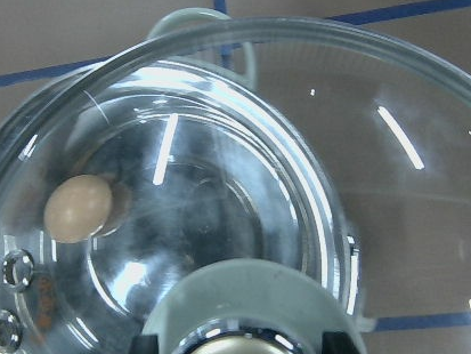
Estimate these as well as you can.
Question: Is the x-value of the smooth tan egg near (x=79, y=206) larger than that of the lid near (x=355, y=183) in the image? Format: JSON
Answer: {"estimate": "no"}

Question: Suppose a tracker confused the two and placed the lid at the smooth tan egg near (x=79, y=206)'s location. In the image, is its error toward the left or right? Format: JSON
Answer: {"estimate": "left"}

